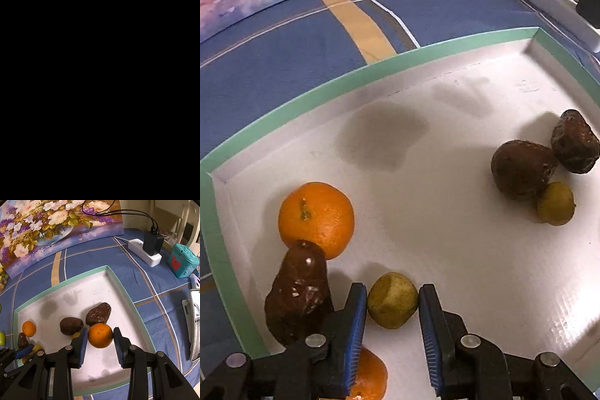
**Give me the difference in range between the spot at (x=475, y=150) and the small yellow-green fruit located at (x=392, y=305), the first being farther.**
about 4.9 cm

**Identify the one closer to the camera: the brown pear-shaped fruit located at (x=298, y=300) or the spot at (x=210, y=320).**
the brown pear-shaped fruit located at (x=298, y=300)

**Need depth of the spot at (x=407, y=229) from the camera.**
about 14.1 cm

